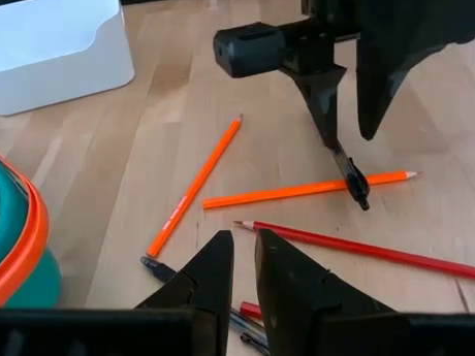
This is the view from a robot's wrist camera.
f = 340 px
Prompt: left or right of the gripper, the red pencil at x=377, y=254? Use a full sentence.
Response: The red pencil at x=377, y=254 lies to the gripper's right.

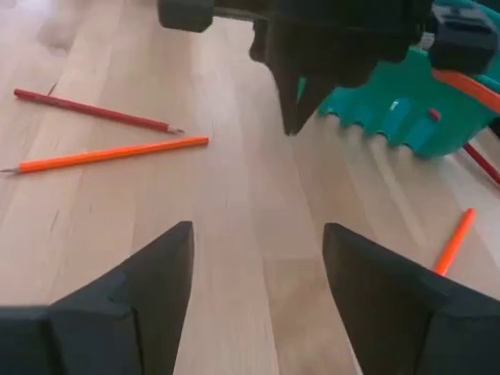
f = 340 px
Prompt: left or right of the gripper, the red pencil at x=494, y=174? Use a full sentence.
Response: The red pencil at x=494, y=174 lies to the gripper's right.

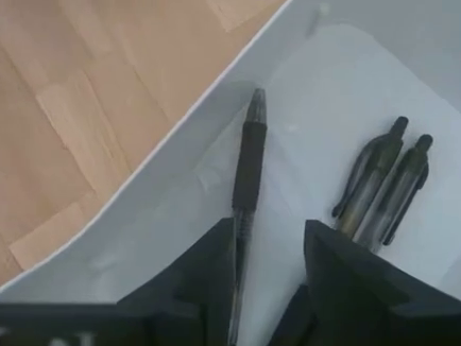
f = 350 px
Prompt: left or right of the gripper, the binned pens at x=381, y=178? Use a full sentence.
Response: The binned pens at x=381, y=178 lies to the gripper's right.

